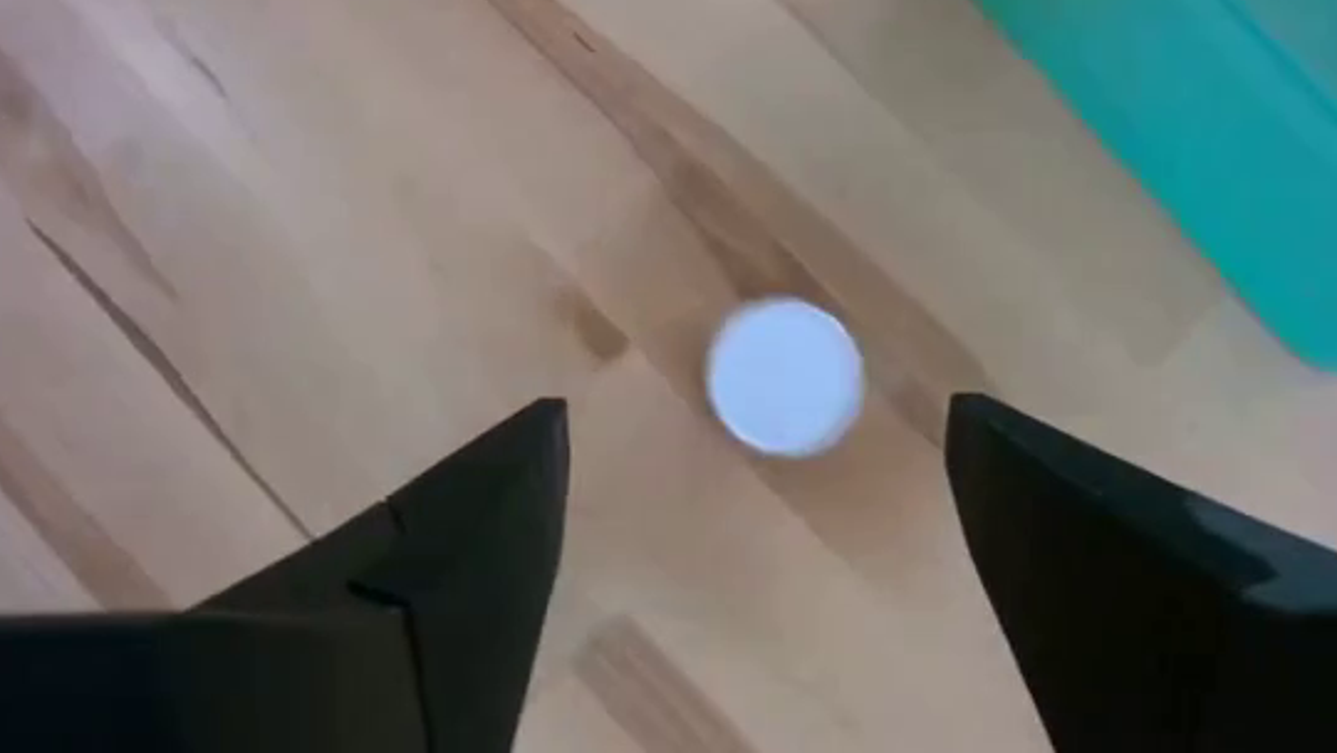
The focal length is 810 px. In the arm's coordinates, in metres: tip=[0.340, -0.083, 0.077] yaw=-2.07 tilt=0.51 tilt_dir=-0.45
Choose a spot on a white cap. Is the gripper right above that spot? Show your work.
White cap: at (786, 367)
Where the gripper would land: (768, 433)
Error right in the image ~ 0.003 m
Error up in the image ~ 0.011 m
Image right, in the arm's axes = (cos(yaw), sin(yaw)) = (cos(-2.07), sin(-2.07)) = (-0.479, -0.878)
Image up, in the arm's axes = (-sin(yaw), cos(yaw)) = (0.878, -0.479)
Move = error right * image right + error up * image up = 0.003 * (-0.479, -0.878) + 0.011 * (0.878, -0.479) = (0.008, -0.008) m
Target = tip + move = (0.340, -0.083) + (0.008, -0.008) = (0.348, -0.091) m
Distance to move = sqrt(0.008**2 + (-0.008)**2) = 0.011 m
Lined up (within 0.02 m)? 0.011 < 0.02, so yes
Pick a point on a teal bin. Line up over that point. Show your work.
Teal bin: at (1246, 23)
Where the gripper would land: (768, 433)
Error right in the image ~ 0.086 m
Error up in the image ~ 0.072 m
Image right, in the arm's axes = (cos(yaw), sin(yaw)) = (cos(-2.07), sin(-2.07)) = (-0.479, -0.878)
Image up, in the arm's axes = (-sin(yaw), cos(yaw)) = (0.878, -0.479)
Move = error right * image right + error up * image up = 0.086 * (-0.479, -0.878) + 0.072 * (0.878, -0.479) = (0.022, -0.110) m
Target = tip + move = (0.340, -0.083) + (0.022, -0.110) = (0.362, -0.193) m
Distance to move = sqrt(0.022**2 + (-0.110)**2) = 0.112 m
Lined up to begin with (within 0.02 m)? 0.112 >= 0.02, so no
